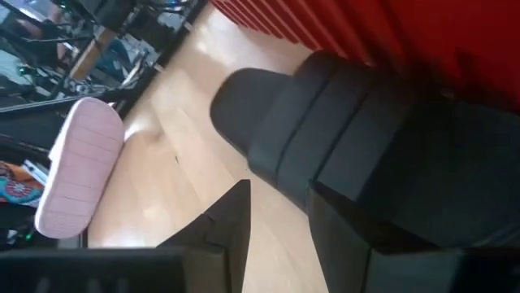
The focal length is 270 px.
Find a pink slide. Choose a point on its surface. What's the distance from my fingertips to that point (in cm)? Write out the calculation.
Where the fingertips would meet: pixel (285, 191), depth ≈ 10.9 cm
Pink slide: pixel (85, 150), depth ≈ 47.3 cm
Ahead = object depth - fingertip depth = 47.3 - 10.9 = 36.4 cm
Right of the fingertips ≈ -32.4 cm
Down from the fingertips ≈ -1.0 cm
Distance = √(ahead² + right² + down²) = √(36.4² + (-32.4)² + (-1.0)²) = 48.7 cm
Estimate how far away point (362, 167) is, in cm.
13.7
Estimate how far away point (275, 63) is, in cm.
31.6
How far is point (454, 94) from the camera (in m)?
0.162
